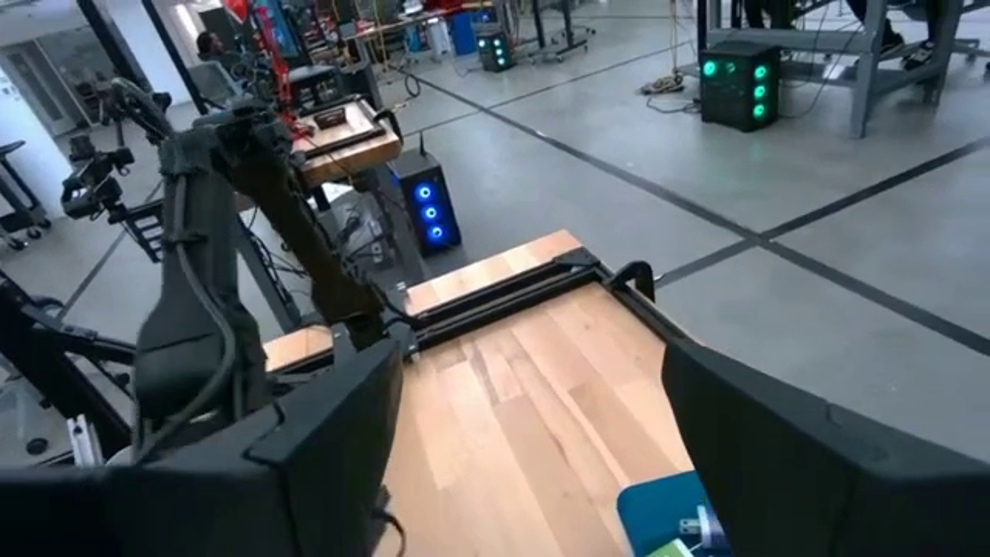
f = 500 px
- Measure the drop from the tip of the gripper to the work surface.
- 0.401 m.
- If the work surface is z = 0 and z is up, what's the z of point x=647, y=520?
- 0.039 m.
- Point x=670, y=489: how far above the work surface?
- 0.062 m.
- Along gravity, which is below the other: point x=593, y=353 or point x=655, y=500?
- Point x=593, y=353.
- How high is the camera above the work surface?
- 0.478 m.
